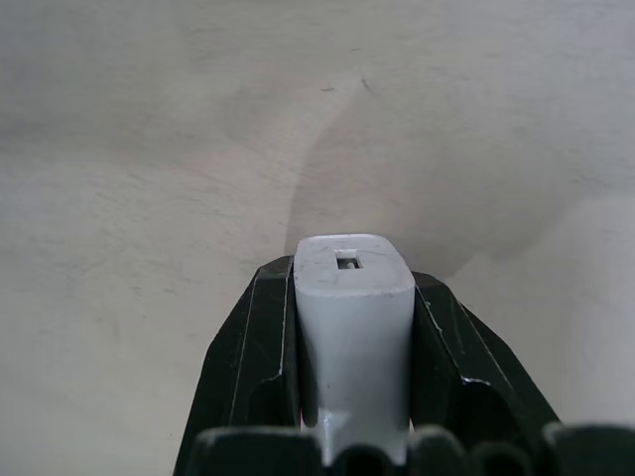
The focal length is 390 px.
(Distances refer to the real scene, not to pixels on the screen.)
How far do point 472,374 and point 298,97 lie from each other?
0.064m

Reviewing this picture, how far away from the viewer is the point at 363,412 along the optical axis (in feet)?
0.244

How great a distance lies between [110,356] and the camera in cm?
12.1

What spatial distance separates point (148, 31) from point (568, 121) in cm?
9.2

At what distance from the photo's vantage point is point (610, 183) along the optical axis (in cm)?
9.0

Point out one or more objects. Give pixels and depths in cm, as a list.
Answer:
- small white rounded charger (354,321): 7.0 cm

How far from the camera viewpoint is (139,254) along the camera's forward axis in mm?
104

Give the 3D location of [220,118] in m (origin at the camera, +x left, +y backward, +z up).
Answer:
(0.021, -0.088, 0.027)

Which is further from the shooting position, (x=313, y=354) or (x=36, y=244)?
(x=36, y=244)

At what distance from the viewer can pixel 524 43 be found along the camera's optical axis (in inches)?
3.10

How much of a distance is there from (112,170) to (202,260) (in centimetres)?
3.1

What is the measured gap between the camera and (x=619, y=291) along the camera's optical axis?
0.101 metres

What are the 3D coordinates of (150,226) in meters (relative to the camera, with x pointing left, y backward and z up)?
(0.042, -0.101, 0.003)

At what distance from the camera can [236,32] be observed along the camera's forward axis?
81 mm

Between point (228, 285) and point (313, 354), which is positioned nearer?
point (313, 354)

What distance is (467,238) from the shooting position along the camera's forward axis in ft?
0.318

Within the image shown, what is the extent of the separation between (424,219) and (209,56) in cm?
6.1
